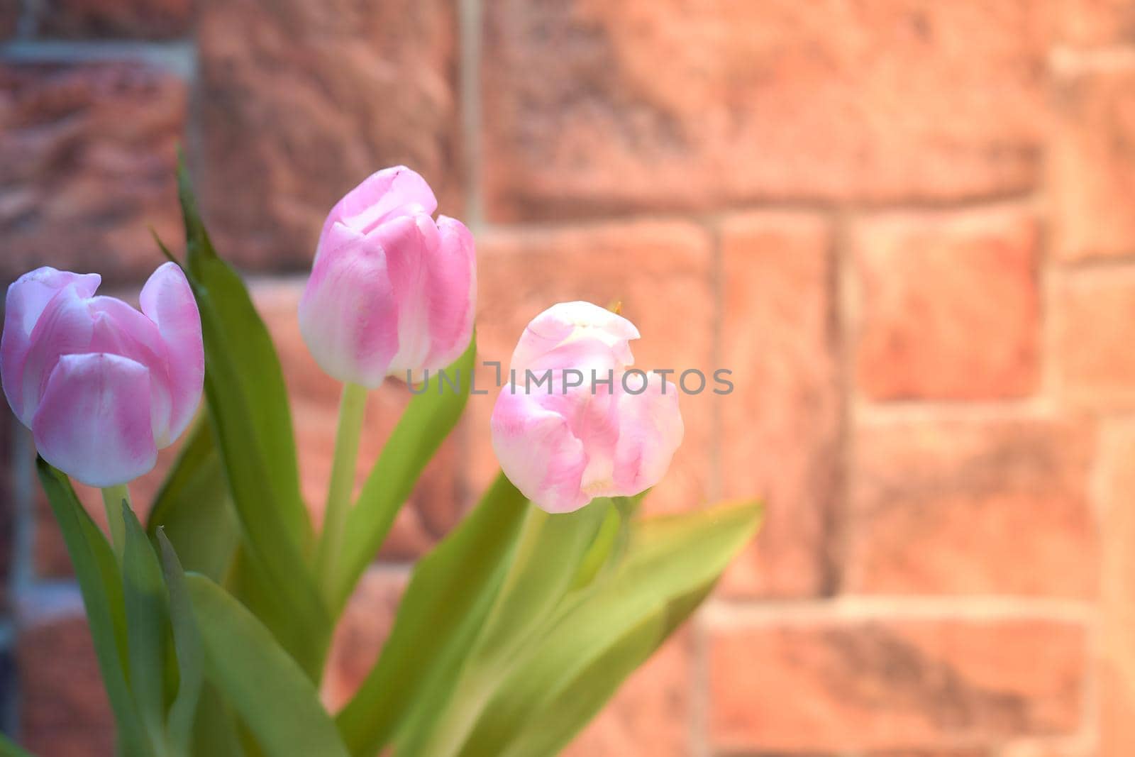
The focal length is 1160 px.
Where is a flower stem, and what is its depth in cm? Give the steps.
Position in the image: (340, 484)
Edge pixels: (325, 595), (357, 384)
Span in pixels = sqrt((357 - 325)^2 + (595 - 384)^2) = 213 px
Actual span: about 5.5 cm
Depth = focal length * actual span / span in pixels = 1160 * 5.5 / 213 = 30.0 cm
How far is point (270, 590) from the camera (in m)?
0.304
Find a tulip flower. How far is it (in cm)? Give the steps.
Position in the image: (381, 308)
Edge pixels: (323, 581), (412, 172)
Span in pixels = sqrt((412 - 323)^2 + (581 - 172)^2) = 419 px
Actual span: about 9.6 cm
Depth = focal length * actual span / span in pixels = 1160 * 9.6 / 419 = 26.6 cm
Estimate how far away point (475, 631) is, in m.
0.313
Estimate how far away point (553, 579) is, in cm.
29.9
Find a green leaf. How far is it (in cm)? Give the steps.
Position in the image: (255, 442)
Edge pixels: (183, 164), (315, 677)
Span in pixels = sqrt((315 - 183)^2 + (677 - 164)^2) = 530 px
Actual span: about 13.8 cm
Depth = focal length * actual span / span in pixels = 1160 * 13.8 / 530 = 30.2 cm
